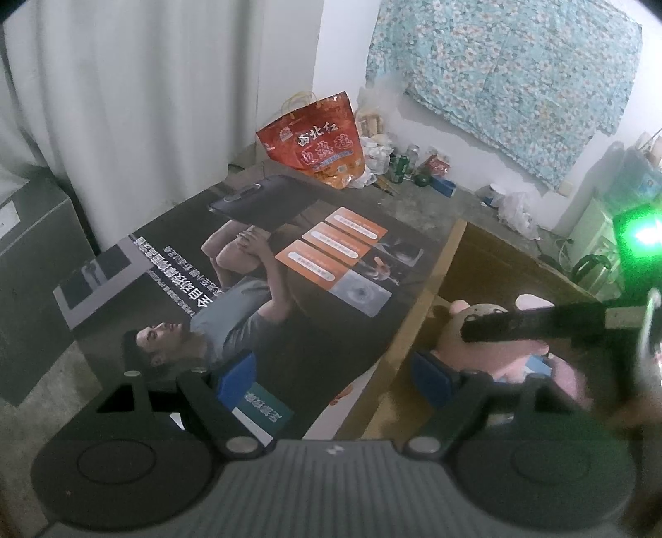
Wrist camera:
Please determine whether the printed poster board at (290, 265) is closer to the camera than the point at (199, 170).
=> Yes
From the camera, how far is the point at (207, 410)? (Unit: centimetres) Just the number.
=> 7.0
Kindly provide the distance between the printed poster board at (290, 265) and the floral cloth at (517, 75). (Unit: centimetres) Just the number.
=> 151.9
If you measured from the camera, would the red-orange plastic bag at (319, 145) or the point at (464, 184) be closer?
=> red-orange plastic bag at (319, 145)
At what distance from the camera does the point at (164, 65) appear? (Unit: centimetres) Just the number.
=> 64.5
The point at (453, 166) vs the point at (506, 44), which is nearer the lens?
=> point at (506, 44)
